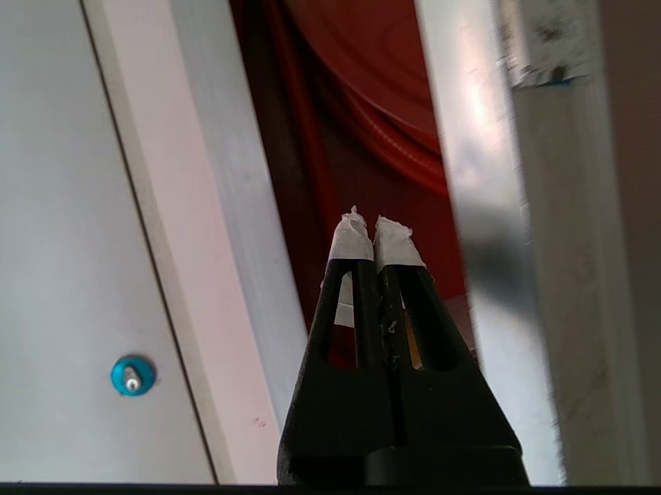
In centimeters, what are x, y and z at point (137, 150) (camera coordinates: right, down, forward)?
(-22.1, -11.1, 50.8)

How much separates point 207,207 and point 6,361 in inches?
11.66

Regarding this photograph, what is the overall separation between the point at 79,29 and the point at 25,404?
434 mm

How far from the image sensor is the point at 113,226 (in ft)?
1.70

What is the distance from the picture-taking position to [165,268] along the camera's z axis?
1.695 ft

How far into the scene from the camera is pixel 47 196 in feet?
1.66

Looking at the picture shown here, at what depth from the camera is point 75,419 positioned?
0.52 meters

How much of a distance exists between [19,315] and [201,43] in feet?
1.35

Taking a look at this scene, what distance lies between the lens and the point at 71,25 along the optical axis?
0.49 meters

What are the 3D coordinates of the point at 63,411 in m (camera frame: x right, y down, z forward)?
(-0.315, 0.193, 0.520)

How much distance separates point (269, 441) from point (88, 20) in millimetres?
520

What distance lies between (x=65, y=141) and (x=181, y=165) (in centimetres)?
14.1

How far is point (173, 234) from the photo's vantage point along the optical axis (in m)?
0.49

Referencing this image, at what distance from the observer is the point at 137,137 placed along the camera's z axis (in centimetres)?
50.4

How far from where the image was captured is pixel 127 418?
530mm

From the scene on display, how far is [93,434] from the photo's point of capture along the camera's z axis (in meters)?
0.53

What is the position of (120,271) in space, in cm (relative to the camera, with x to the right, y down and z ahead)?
(-24.6, 2.8, 52.1)

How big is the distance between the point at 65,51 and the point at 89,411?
1.363ft
